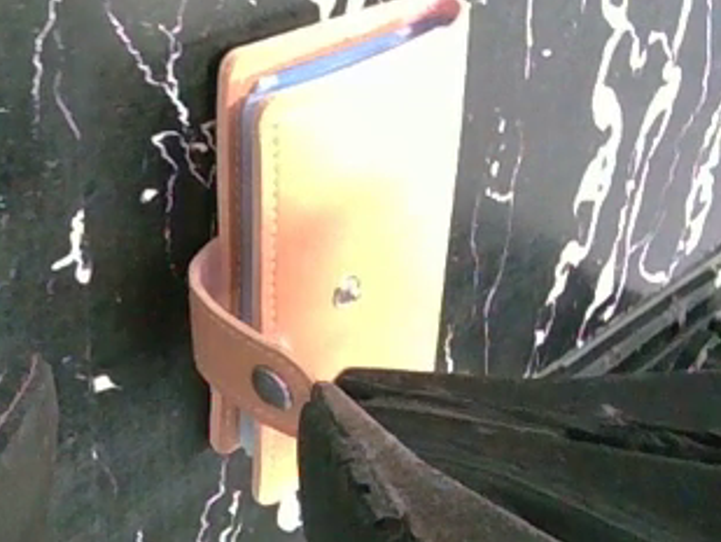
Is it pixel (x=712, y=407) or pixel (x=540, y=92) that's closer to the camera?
pixel (x=712, y=407)
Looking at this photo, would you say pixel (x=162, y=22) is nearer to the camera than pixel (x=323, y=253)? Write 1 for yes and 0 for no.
1
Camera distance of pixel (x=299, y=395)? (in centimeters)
20.3
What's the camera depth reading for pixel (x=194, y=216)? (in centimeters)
21.5
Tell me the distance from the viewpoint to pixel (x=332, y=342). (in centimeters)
23.5
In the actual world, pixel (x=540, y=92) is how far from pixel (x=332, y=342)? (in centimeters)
12.1
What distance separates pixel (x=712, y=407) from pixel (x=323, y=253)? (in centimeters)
9.1
